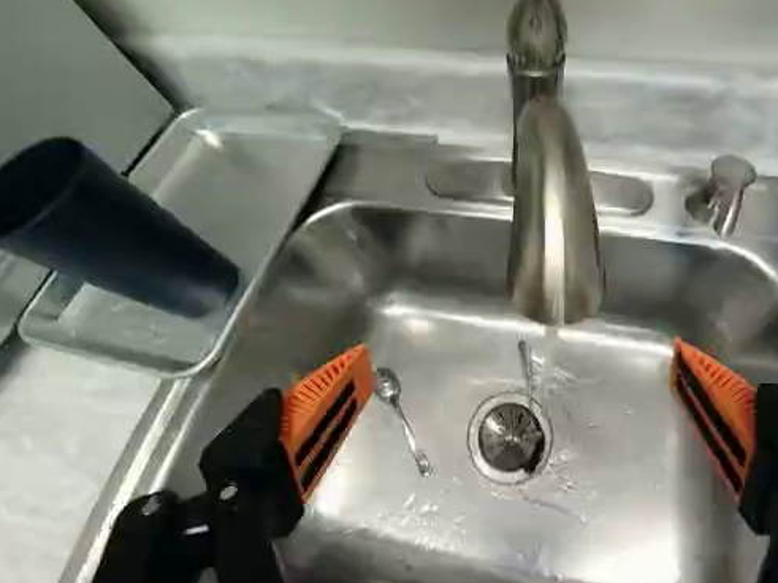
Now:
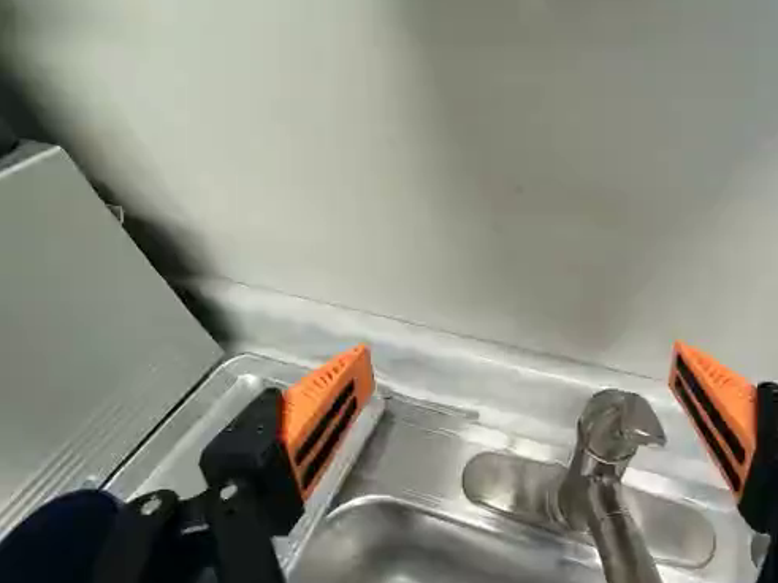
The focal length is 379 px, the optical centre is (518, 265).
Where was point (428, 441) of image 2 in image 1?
[393, 161]
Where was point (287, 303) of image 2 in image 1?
[220, 42]
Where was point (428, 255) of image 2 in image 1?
out of view
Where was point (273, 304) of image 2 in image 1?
[206, 47]
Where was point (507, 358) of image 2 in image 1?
[451, 58]
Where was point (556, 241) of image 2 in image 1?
out of view
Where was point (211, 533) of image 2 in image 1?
on the gripper
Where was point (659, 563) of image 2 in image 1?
[603, 215]
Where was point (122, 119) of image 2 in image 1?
out of view
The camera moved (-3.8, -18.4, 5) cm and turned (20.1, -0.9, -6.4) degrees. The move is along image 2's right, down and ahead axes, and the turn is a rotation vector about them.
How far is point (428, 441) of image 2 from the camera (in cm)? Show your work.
Match in image 1: (393, 161)
Lens distortion: small
Without the rotation = (393, 161) rotated by (-20.1, 0.9, 6.4) degrees = (409, 284)
Parallax in y = 284 - 441 = -157 px
Pixels from centre = 284 - 265 = 19 px
Depth = (focal length * move down - pixels from centre * move ahead) / parallax = (379 * (-18.4) - 19 * 5) / (-157) = (-6973.6 - 95) / (-157) = -7068.6 / (-157) = 45.0 cm
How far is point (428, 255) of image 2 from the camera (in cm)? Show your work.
Match in image 1: out of view, so can't triangulate
Depth by eye ~ 37.4 cm
